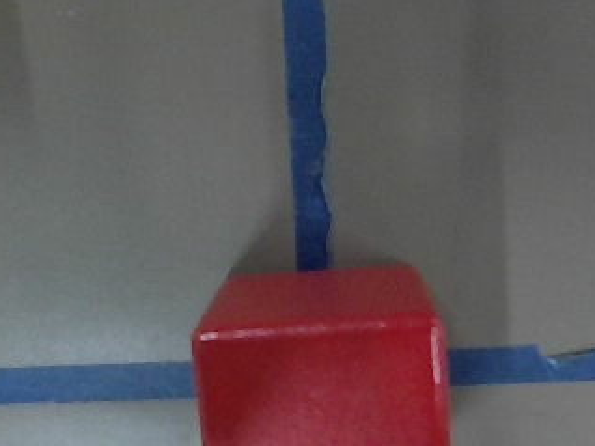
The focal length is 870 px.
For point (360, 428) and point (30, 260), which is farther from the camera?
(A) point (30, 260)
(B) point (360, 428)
A
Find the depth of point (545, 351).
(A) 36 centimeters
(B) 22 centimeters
B
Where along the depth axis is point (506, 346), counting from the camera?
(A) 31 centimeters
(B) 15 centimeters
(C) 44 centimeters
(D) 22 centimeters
D
